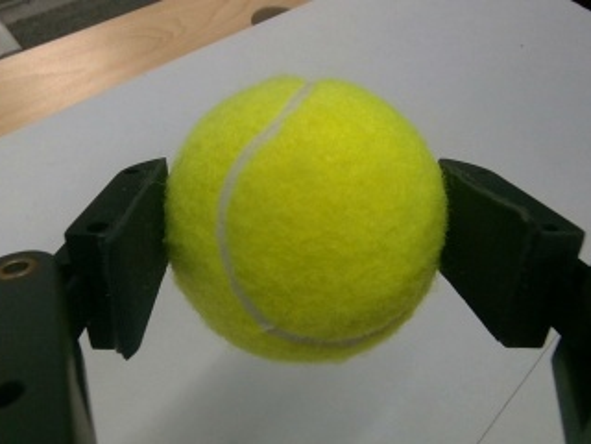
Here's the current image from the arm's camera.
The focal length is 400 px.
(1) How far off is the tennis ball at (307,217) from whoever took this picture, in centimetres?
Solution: 8.3 cm
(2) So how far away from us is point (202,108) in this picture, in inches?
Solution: 10.6 in
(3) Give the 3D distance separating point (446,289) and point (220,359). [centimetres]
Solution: 12.7 cm
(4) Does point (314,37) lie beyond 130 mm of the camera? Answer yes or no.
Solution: Yes
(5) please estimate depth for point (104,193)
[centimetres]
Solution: 9.0 cm
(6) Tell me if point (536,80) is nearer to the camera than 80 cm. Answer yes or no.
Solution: Yes
